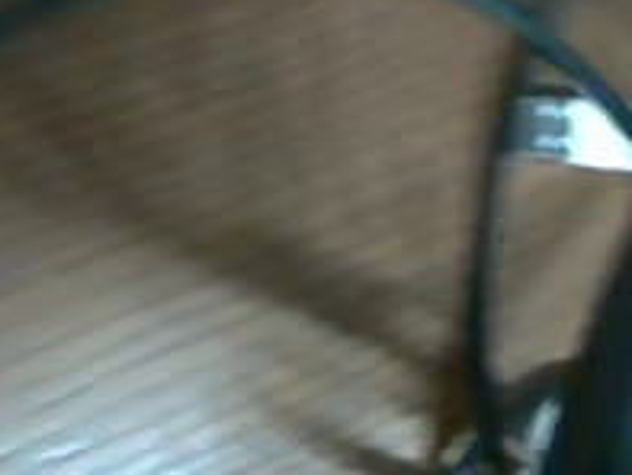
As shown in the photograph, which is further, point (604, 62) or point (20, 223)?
point (604, 62)

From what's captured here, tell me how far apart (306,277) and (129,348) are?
3.3cm

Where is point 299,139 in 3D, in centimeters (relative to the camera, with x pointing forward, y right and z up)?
(19.5, -0.2, 1.8)

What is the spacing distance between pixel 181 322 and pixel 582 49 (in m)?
0.098

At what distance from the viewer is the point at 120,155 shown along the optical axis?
0.612ft

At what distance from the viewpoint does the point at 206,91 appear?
191 millimetres

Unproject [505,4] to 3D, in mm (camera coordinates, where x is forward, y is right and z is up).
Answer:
(207, 38, 47)

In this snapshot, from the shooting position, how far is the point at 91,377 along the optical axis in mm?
185

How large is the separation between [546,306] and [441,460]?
37mm

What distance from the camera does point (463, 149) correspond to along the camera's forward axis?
0.672 ft

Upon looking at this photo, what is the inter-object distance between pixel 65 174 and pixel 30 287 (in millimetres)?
19

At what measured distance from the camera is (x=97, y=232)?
18.6cm

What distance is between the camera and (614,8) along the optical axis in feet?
0.704

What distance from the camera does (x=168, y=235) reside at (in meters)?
0.189

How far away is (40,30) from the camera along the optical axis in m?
0.183

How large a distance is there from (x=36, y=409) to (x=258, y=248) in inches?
1.75

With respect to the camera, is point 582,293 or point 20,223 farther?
point 582,293

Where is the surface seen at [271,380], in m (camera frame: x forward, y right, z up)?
(0.194, -0.007, -0.025)

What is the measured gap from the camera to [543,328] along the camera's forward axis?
21.0cm

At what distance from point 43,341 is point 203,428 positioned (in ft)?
0.101

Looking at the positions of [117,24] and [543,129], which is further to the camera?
[543,129]
